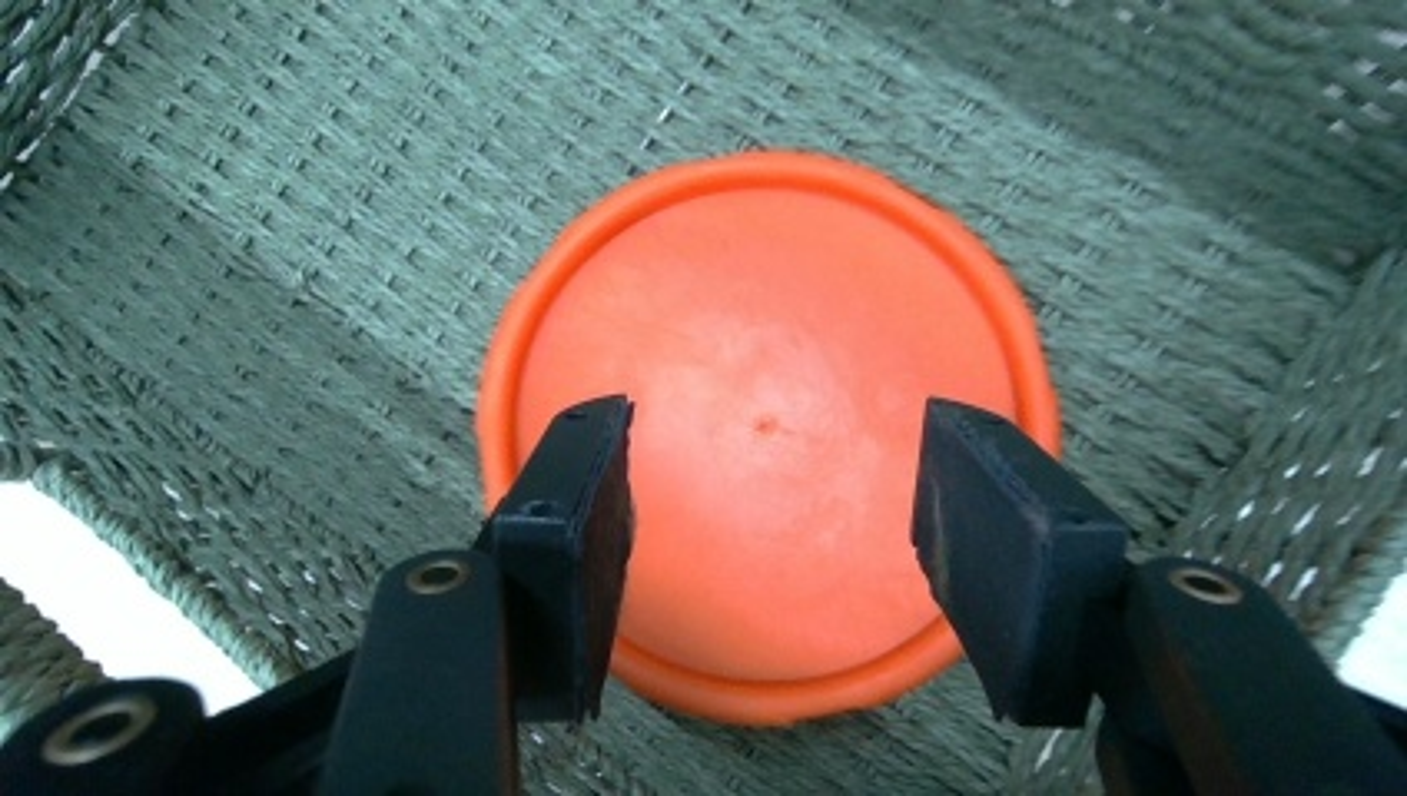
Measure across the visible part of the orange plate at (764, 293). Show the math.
Real span ≈ 14.8 cm
Opposite edges: (636, 688), (877, 175)
Span in the image = √((877 - 636)² + (688 - 175)²) = 567 px
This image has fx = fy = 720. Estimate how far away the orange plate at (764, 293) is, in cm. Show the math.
Depth = focal length · real span / span in the image = 720 · 14.8 / 567 = 18.8 cm
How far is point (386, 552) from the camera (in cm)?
22.1
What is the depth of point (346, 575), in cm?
20.8
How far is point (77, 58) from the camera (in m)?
0.248
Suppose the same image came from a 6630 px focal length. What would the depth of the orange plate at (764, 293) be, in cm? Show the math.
Depth = focal length · real span / span in the image = 6630 · 14.8 / 567 = 173.1 cm
